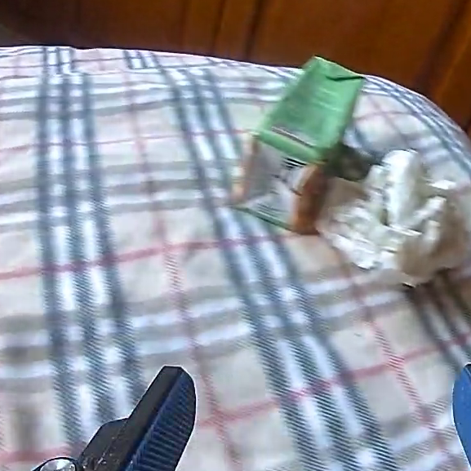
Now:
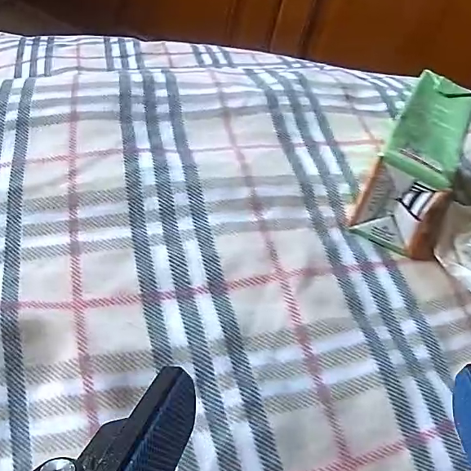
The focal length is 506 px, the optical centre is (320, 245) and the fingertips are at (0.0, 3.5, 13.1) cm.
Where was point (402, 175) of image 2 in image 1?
[275, 152]
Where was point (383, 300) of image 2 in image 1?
[265, 271]
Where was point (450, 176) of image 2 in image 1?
[323, 151]
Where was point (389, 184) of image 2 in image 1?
[266, 162]
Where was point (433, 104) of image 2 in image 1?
[318, 87]
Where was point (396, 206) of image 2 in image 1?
[276, 183]
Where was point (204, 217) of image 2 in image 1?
[102, 200]
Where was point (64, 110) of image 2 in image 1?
out of view
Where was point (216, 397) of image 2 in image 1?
[99, 355]
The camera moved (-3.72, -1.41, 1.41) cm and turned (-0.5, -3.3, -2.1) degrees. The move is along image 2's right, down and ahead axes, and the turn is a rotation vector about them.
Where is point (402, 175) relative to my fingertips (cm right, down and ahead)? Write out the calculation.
Match in image 1: (275, 152)
Lens distortion: small
Without the rotation = (275, 152) rotated by (0.5, 3.3, 2.1) degrees = (308, 147)
Disparity in x = 308 - 402 = -94 px
Pixels from centre = 308 - 320 = -12 px
Depth = (focal length * move right - pixels from centre * move ahead) / disparity = (506 * (-3.72) - (-12) * 1.41) / (-94) = (-1882.32 - (-16.92)) / (-94) = -1865.4 / (-94) = 19.8 cm
Right of the camera = (x - centre x) * depth / focal length = (402 - 320) * 19.8 / 506 = 3.2 cm
Down from the camera = (y - centre y) * depth / focal length = (175 - 245) * 19.8 / 506 = -2.7 cm
Offset = (right, down, depth) - fingertips = (3.2, -2.7, 19.8) - (0.0, 3.5, 13.1) = (3.2, -6.2, 6.7) cm
Is that point where the fingertips would close? no
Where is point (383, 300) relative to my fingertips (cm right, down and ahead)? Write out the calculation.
Match in image 1: (265, 271)
Lens distortion: small
Without the rotation = (265, 271) rotated by (0.5, 3.3, 2.1) degrees = (294, 265)
Disparity in x = 294 - 383 = -89 px
Pixels from centre = 294 - 320 = -26 px
Depth = (focal length * move right - pixels from centre * move ahead) / disparity = (506 * (-3.72) - (-26) * 1.41) / (-89) = (-1882.32 - (-36.66)) / (-89) = -1845.66 / (-89) = 20.7 cm
Right of the camera = (x - centre x) * depth / focal length = (383 - 320) * 20.7 / 506 = 2.6 cm
Down from the camera = (y - centre y) * depth / focal length = (300 - 245) * 20.7 / 506 = 2.2 cm
Offset = (right, down, depth) - fingertips = (2.6, 2.2, 20.7) - (0.0, 3.5, 13.1) = (2.6, -1.3, 7.6) cm
Is that point where the fingertips would close? no
